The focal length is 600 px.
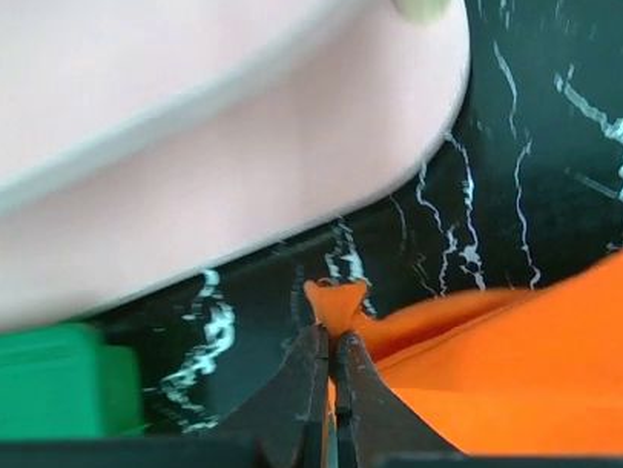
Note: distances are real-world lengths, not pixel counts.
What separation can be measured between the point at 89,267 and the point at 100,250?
0.040 feet

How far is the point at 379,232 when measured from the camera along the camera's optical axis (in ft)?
1.120

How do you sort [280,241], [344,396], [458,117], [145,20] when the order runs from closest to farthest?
[344,396] < [145,20] < [458,117] < [280,241]

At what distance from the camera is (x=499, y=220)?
1.055 feet

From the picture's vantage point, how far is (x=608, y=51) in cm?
31.7

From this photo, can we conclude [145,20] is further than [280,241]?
No

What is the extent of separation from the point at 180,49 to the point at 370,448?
4.99 inches

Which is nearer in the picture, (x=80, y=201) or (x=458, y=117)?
(x=458, y=117)

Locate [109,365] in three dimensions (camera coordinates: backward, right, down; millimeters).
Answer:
(-344, -115, 76)

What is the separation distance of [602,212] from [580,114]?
0.179ft

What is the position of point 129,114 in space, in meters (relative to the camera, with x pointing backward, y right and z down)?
(-0.169, -0.050, -0.033)

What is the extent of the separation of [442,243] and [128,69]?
0.207m

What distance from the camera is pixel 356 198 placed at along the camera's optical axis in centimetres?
32.3

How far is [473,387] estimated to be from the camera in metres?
0.250

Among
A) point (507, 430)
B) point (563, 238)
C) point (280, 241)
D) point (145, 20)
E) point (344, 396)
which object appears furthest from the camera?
point (280, 241)

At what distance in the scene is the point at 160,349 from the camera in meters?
0.374

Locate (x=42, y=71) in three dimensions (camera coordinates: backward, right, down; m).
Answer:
(-0.179, -0.078, -0.047)

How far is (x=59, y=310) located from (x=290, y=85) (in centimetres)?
19.5

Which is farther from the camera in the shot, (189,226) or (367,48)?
(189,226)

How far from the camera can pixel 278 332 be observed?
1.153 feet

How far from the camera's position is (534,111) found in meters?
0.324

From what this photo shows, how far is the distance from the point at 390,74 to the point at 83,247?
20.8 centimetres

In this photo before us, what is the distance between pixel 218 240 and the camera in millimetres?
344
